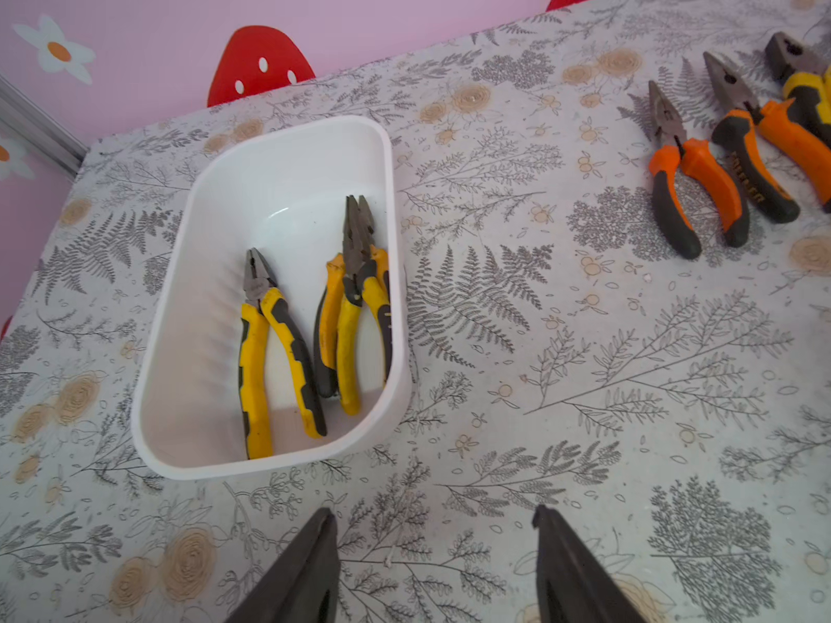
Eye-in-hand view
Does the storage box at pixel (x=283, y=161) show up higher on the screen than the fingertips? yes
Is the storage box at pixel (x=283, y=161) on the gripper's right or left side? left
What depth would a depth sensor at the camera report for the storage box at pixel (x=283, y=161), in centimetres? 29.3 cm
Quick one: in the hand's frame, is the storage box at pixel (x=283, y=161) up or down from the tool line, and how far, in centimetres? up: 6.9 cm
